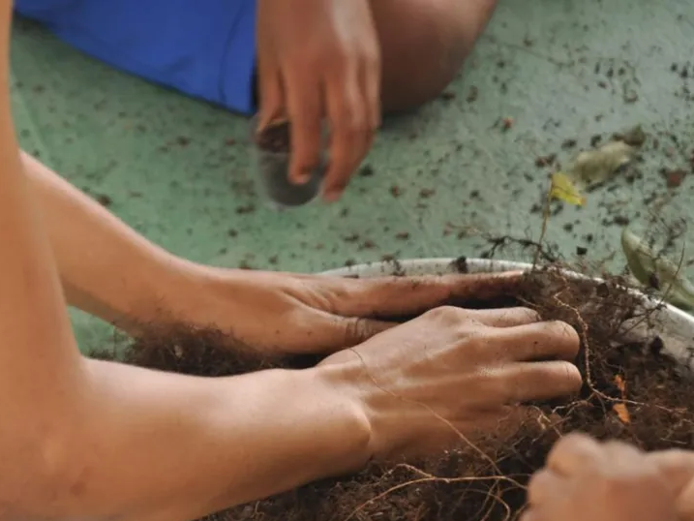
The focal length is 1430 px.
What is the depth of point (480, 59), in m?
1.172
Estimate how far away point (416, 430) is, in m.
0.764
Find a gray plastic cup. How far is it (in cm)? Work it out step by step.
Pixel: (280, 166)
Endpoints: (253, 117), (302, 204)
Apparent span = sqrt((302 - 253)^2 + (204 - 117)^2) = 100 px
Actual span ≈ 7.0 cm
Depth = focal length * actual span / apparent span = 1430 * 7.0 / 100 = 100.1 cm
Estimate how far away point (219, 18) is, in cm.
108.3
